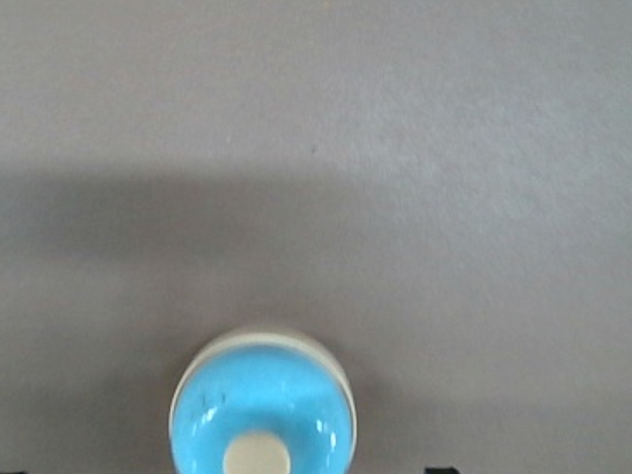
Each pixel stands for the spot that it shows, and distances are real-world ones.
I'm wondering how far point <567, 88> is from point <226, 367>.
143 millimeters
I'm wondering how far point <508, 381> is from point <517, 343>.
13 millimeters
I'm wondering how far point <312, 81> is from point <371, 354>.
95 millimeters
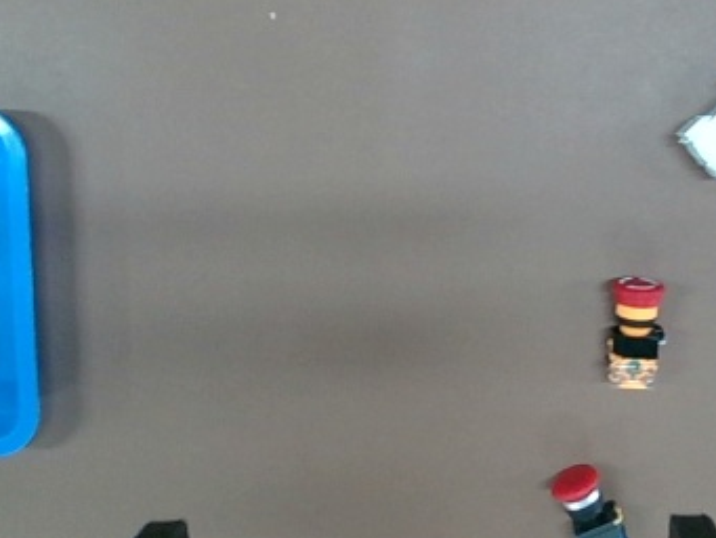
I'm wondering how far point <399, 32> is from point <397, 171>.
100 millimeters
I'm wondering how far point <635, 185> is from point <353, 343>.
242 millimeters
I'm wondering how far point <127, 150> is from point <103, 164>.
22 millimeters
